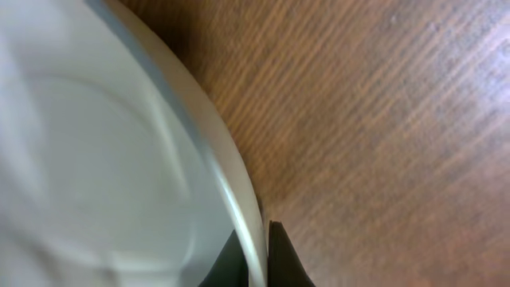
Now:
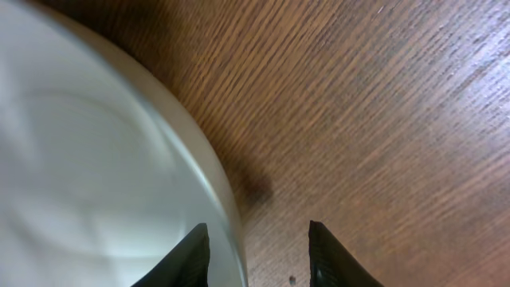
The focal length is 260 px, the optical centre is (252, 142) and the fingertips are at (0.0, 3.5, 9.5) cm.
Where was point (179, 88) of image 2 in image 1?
[212, 84]
